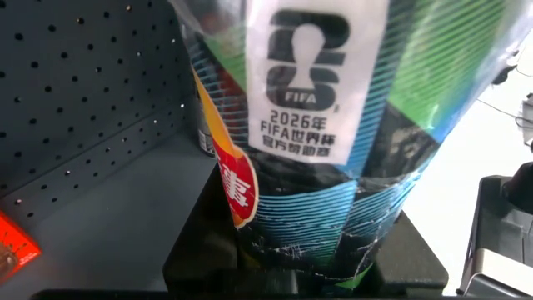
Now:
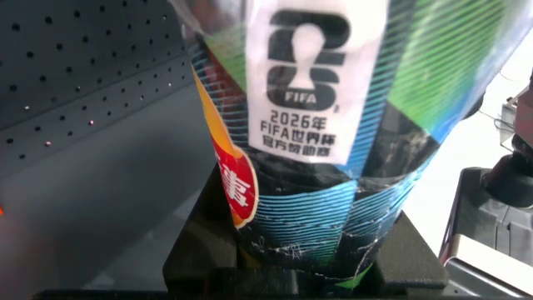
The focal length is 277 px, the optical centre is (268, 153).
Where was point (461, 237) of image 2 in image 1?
[485, 251]
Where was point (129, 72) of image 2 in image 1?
[145, 111]
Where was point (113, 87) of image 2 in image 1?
[132, 128]
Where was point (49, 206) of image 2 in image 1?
[79, 244]
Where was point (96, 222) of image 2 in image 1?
[122, 258]
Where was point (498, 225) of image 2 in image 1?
[524, 237]
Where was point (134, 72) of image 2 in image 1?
[150, 111]
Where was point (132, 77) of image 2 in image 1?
[148, 116]
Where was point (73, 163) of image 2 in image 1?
[99, 201]
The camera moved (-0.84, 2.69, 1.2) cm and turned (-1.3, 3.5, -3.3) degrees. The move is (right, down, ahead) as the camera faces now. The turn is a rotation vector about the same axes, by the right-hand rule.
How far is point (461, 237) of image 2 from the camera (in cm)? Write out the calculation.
Same point in image 1: (485, 251)
Lens distortion: small
With the camera's turn undone = (485, 251) rotated by (1.3, -3.5, 3.3) degrees = (452, 251)
Parallax in y = 251 - 237 = 14 px
Pixels from centre = 251 - 153 = 98 px
Depth = (focal length × move down - pixels from centre × move ahead) / parallax = (277 × 2.69 - 98 × 1.2) / 14 = (745.13 - 117.6) / 14 = 627.53 / 14 = 44.8 cm
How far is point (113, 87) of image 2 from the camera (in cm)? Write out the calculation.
Same point in image 1: (132, 128)
Lens distortion: small
With the camera's turn undone = (132, 128) rotated by (1.3, -3.5, 3.3) degrees = (112, 112)
Parallax in y = 112 - 87 = 25 px
Pixels from centre = 112 - 153 = -41 px
Depth = (focal length × move down - pixels from centre × move ahead) / parallax = (277 × 2.69 - (-41) × 1.2) / 25 = (745.13 - (-49.2)) / 25 = 794.33 / 25 = 31.8 cm
